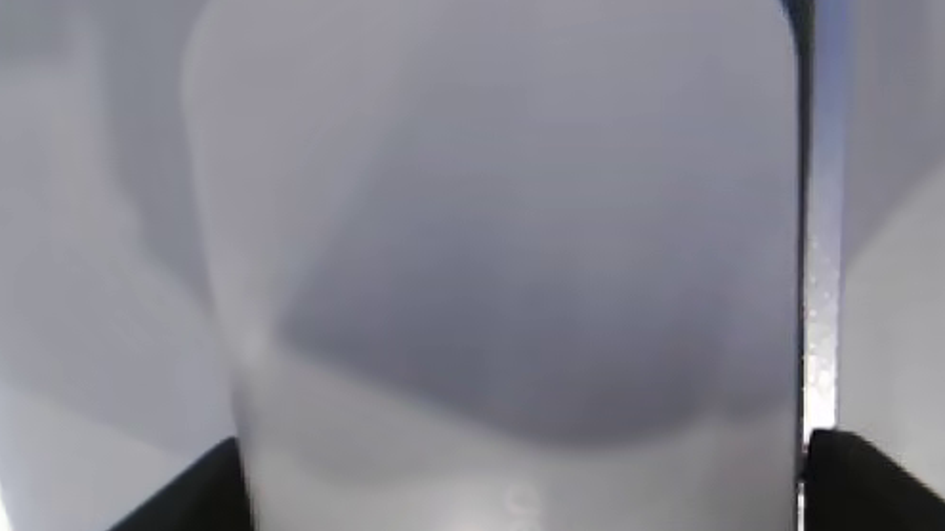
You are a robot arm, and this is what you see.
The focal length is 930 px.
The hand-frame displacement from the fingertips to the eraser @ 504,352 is 3 millimeters to the left, 26 millimeters up and 11 millimeters back.
